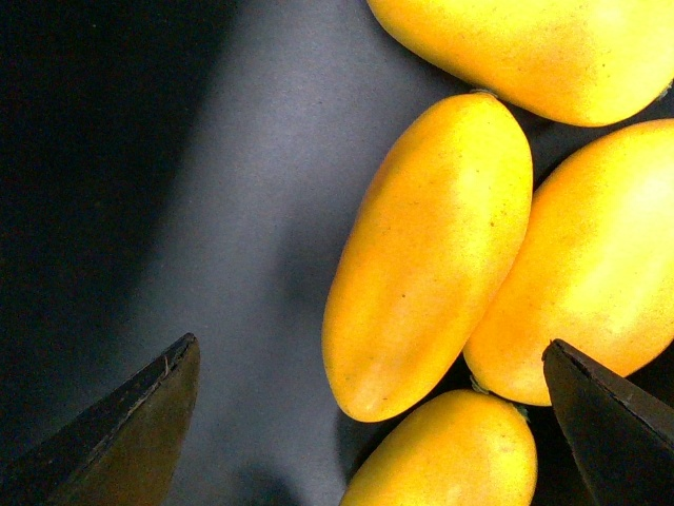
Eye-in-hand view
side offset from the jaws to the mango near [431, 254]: Right 19 mm.
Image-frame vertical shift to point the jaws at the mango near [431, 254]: Up.
